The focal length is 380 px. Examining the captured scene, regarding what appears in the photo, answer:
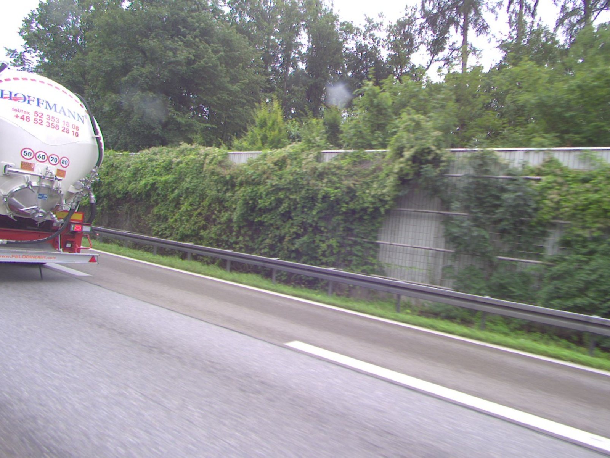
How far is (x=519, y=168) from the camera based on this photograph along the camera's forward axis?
9.20 metres

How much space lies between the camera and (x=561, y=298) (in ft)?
27.2

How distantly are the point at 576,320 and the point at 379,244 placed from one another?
5619 mm

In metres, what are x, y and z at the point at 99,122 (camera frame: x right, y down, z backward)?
(-3.73, -1.86, -7.20)

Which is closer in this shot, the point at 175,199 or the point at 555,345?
the point at 555,345

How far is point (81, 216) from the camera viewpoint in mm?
7521

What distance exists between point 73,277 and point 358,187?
7.53 meters

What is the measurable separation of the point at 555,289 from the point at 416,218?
401cm

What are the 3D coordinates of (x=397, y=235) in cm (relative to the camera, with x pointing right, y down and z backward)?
(283, 19, -1133)

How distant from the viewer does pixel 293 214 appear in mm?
12713

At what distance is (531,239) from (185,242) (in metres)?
11.2

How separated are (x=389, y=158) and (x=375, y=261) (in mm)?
3025

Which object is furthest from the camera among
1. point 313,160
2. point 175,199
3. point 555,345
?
point 175,199

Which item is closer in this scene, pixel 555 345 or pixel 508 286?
pixel 555 345

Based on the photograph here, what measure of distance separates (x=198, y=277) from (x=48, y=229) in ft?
12.5

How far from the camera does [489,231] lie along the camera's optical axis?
9583 millimetres

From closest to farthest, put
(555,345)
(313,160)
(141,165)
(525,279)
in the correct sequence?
(555,345) < (525,279) < (313,160) < (141,165)

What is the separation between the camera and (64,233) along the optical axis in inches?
308

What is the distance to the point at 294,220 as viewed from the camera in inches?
529

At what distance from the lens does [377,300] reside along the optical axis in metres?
11.2

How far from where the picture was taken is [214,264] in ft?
50.9

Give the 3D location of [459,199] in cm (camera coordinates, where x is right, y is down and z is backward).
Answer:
(422, -79, -999)

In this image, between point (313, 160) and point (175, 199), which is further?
point (175, 199)
